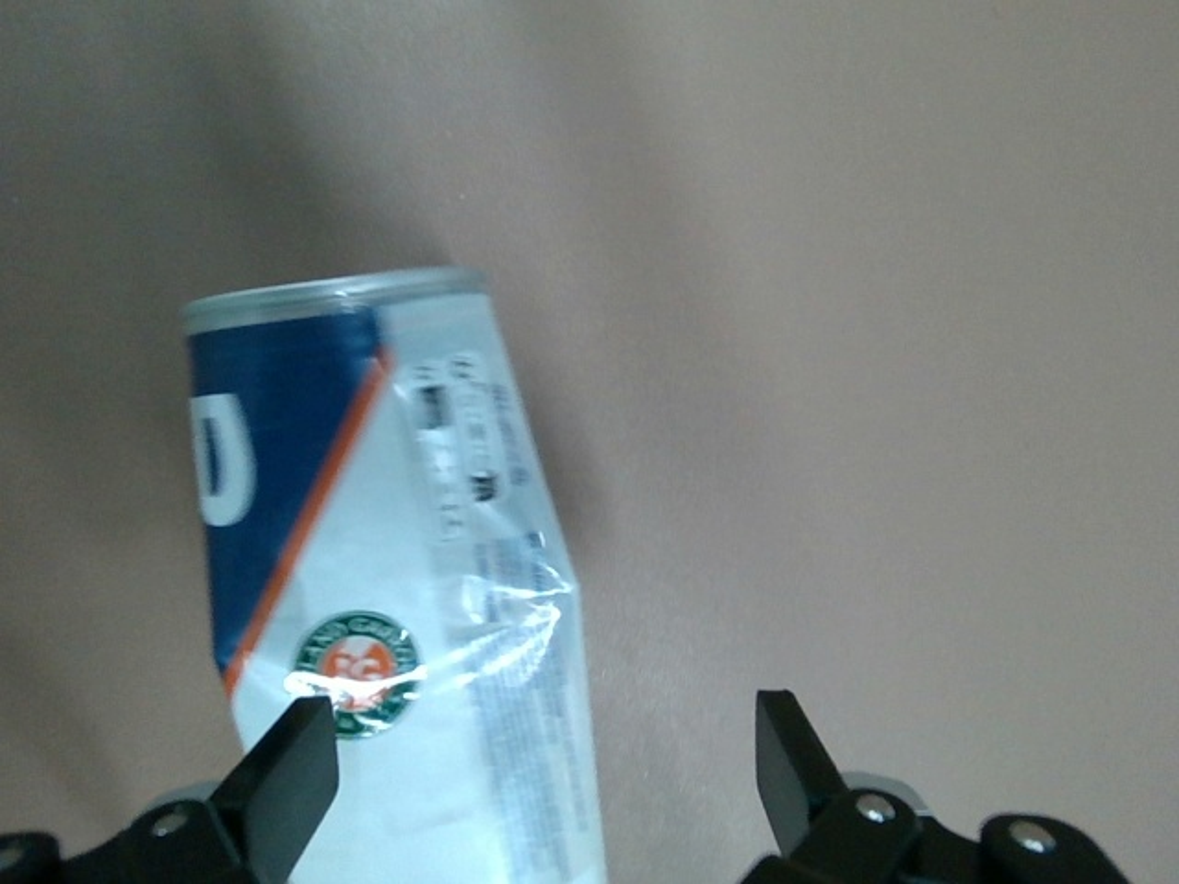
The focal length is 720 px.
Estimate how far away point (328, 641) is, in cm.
16.5
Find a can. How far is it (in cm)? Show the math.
Position in the image: (391, 575)
Edge pixels: (213, 605), (572, 569)
Apparent size = √((572 - 213)² + (605 - 569)²) = 361 px
True size ≈ 8.6 cm
Depth = focal length · true size / apparent size = 720 · 8.6 / 361 = 17.2 cm
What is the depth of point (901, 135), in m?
0.262
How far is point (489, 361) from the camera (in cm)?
18.1
